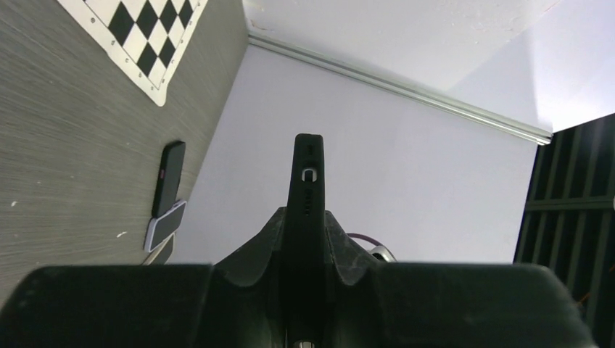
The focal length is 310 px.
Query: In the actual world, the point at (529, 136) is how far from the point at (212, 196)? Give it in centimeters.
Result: 95.4
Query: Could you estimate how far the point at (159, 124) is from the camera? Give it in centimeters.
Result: 53.0
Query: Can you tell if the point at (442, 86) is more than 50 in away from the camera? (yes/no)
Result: No
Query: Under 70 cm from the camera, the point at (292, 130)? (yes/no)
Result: No
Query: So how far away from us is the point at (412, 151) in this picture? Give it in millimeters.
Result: 917
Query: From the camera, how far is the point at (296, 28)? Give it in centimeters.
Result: 82.0
